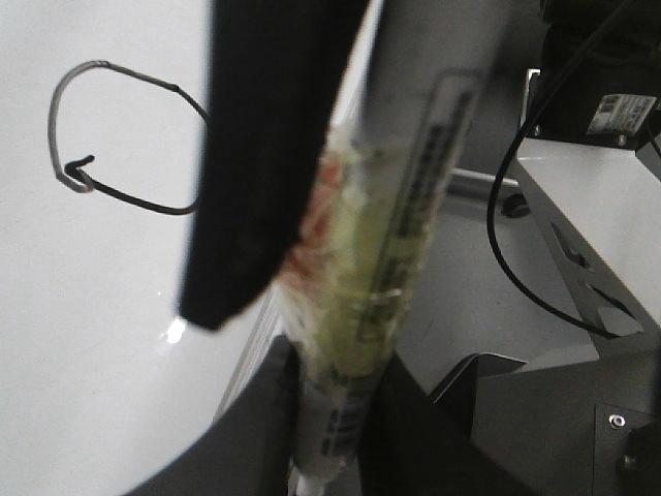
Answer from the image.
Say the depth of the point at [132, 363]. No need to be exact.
26 centimetres
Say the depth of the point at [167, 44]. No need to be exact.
31 centimetres
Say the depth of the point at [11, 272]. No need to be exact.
24 centimetres
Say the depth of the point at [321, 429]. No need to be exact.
9 centimetres
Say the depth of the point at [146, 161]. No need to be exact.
28 centimetres
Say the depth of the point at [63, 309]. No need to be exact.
25 centimetres
